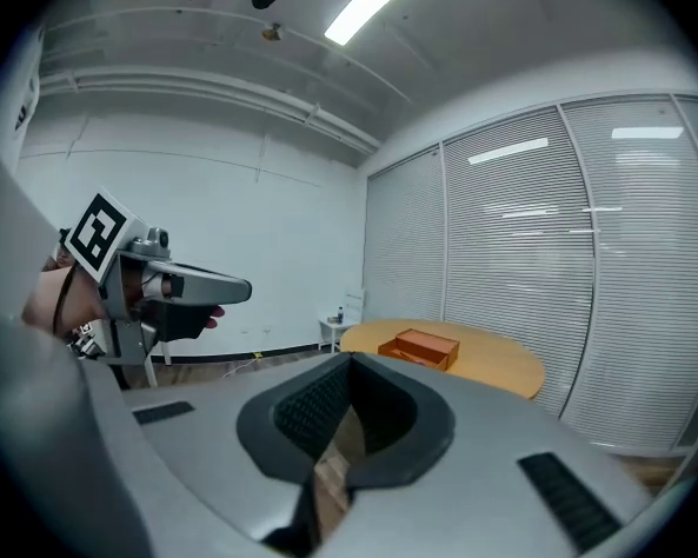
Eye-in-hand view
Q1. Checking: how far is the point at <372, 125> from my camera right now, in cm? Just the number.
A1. 219.3

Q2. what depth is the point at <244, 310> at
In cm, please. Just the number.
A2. 185.8

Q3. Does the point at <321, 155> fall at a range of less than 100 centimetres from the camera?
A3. No

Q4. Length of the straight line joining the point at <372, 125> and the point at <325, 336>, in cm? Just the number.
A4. 327.6

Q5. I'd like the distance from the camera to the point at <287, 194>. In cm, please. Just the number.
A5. 200.6

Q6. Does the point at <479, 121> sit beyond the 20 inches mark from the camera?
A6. Yes

